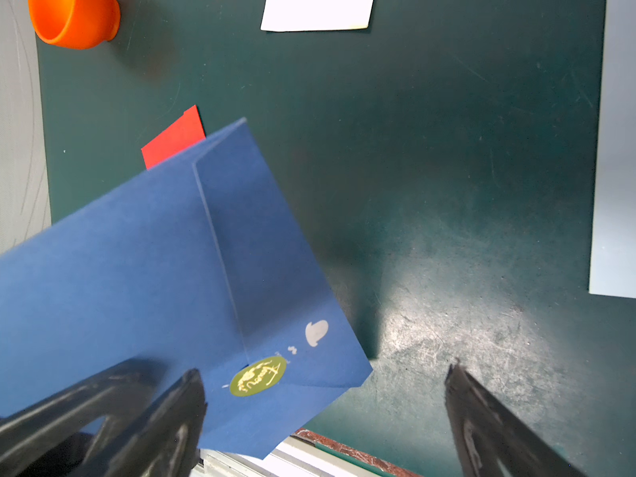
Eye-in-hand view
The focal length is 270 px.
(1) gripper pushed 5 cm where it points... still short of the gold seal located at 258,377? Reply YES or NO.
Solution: NO
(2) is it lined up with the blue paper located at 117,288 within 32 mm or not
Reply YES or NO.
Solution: NO
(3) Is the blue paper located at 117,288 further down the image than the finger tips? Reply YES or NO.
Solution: NO
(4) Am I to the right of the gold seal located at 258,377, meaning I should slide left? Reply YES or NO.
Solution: YES
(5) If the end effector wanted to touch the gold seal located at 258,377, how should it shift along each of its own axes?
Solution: left: 3.3 cm / down: 3.9 cm / forward: 3.2 cm
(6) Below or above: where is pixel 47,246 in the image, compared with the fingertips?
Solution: above
